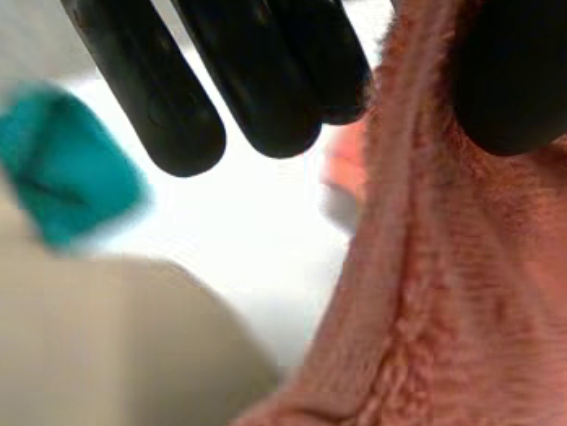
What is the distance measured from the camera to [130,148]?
437 millimetres

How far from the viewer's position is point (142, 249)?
0.37 m

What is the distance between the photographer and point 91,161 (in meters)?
0.41

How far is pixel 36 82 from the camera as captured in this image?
715 millimetres

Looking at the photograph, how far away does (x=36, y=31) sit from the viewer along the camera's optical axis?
0.69m

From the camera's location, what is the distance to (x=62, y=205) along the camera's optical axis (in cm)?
39.2

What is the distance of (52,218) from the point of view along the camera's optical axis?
0.39m

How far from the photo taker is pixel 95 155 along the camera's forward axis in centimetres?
41.8

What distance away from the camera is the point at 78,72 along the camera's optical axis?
0.72m

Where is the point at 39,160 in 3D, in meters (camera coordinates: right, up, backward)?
(-0.151, 0.034, -0.417)

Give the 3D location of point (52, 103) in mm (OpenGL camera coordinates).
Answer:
(-151, 73, -435)
